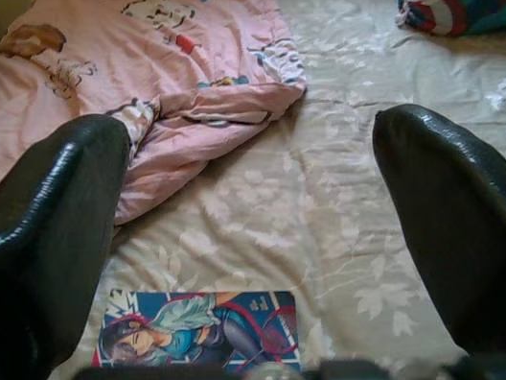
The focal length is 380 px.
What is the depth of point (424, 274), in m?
0.080
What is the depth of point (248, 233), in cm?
37.2
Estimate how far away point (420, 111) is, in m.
0.083
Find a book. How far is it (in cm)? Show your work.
Pixel: (200, 328)
Opposite edges: (100, 329), (297, 331)
Size in pixels = √((297 − 100)² + (331 − 329)²) = 197 px
True size ≈ 15.2 cm
Distance from the camera = focal length × true size ÷ size in pixels = 380 × 15.2 ÷ 197 = 29.3 cm
